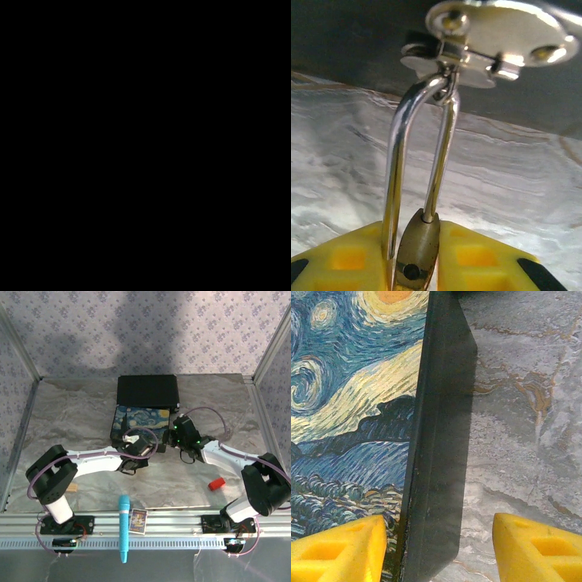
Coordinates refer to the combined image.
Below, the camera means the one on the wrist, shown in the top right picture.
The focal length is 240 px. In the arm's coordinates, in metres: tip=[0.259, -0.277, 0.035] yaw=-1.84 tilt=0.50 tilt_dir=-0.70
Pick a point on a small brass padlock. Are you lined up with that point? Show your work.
Small brass padlock: at (417, 241)
Where the gripper would land: (410, 235)
Offset right in the picture ~ -0.001 m
Offset up in the picture ~ 0.005 m (measured parallel to the ground, though from here the point appears below the landing spot)
Picture right, in the arm's axes = (cos(yaw), sin(yaw)) = (cos(-1.84), sin(-1.84)) = (-0.266, -0.964)
Picture up, in the arm's axes = (-sin(yaw), cos(yaw)) = (0.964, -0.266)
Move = offset right * picture right + offset up * picture up = -0.001 * (-0.266, -0.964) + 0.005 * (0.964, -0.266) = (0.005, 0.000) m
Goal = tip + move = (0.259, -0.277) + (0.005, 0.000) = (0.264, -0.277) m
Distance to move = sqrt(0.005**2 + 0.000**2) = 0.005 m
Lined up (within 0.02 m)? 0.005 < 0.02, so yes
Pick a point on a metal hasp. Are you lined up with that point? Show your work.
Metal hasp: at (501, 42)
Where the gripper would land: (410, 235)
Offset right in the picture ~ 0.003 m
Offset up in the picture ~ 0.052 m
Picture right, in the arm's axes = (cos(yaw), sin(yaw)) = (cos(-1.84), sin(-1.84)) = (-0.266, -0.964)
Picture up, in the arm's axes = (-sin(yaw), cos(yaw)) = (0.964, -0.266)
Move = offset right * picture right + offset up * picture up = 0.003 * (-0.266, -0.964) + 0.052 * (0.964, -0.266) = (0.049, -0.017) m
Goal = tip + move = (0.259, -0.277) + (0.049, -0.017) = (0.308, -0.294) m
Distance to move = sqrt(0.049**2 + (-0.017)**2) = 0.052 m
Lined up (within 0.02 m)? 0.052 >= 0.02, so no
